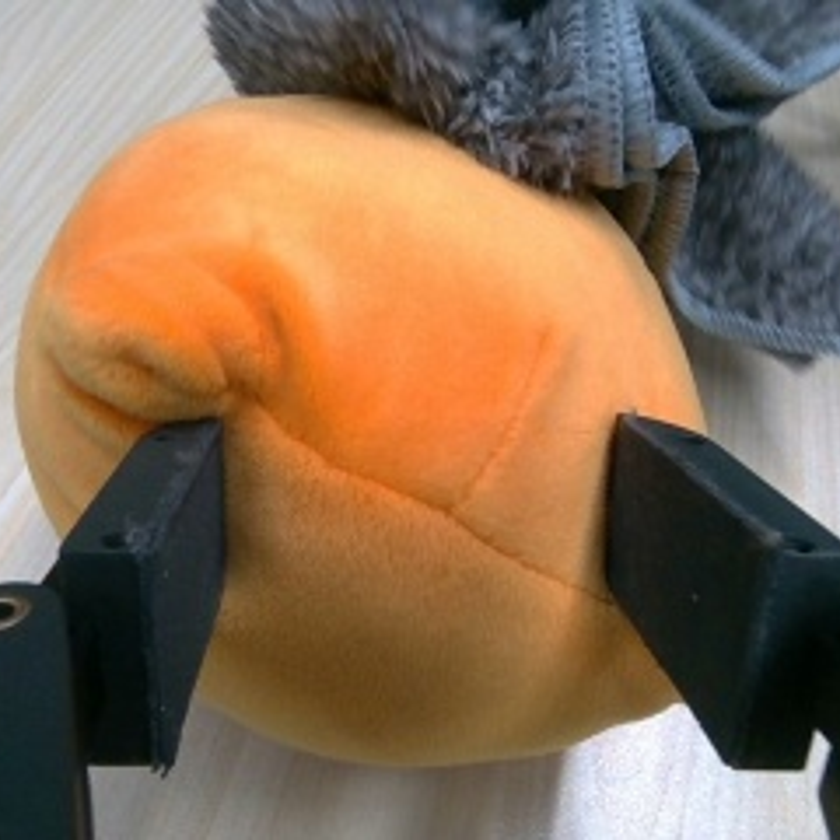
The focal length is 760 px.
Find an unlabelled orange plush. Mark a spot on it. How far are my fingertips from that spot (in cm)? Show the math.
Where the fingertips would meet: pixel (415, 470), depth ≈ 11.4 cm
Unlabelled orange plush: pixel (362, 421), depth ≈ 9.0 cm
Ahead = object depth - fingertip depth = 9.0 - 11.4 = -2.4 cm
Right of the fingertips ≈ -0.8 cm
Down from the fingertips ≈ -0.7 cm
Straight-line distance = √(ahead² + right² + down²) = √((-2.4)² + (-0.8)² + (-0.7)²) = 2.6 cm
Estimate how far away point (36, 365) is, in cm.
9.8
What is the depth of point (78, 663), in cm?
6.6
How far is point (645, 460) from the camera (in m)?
0.09
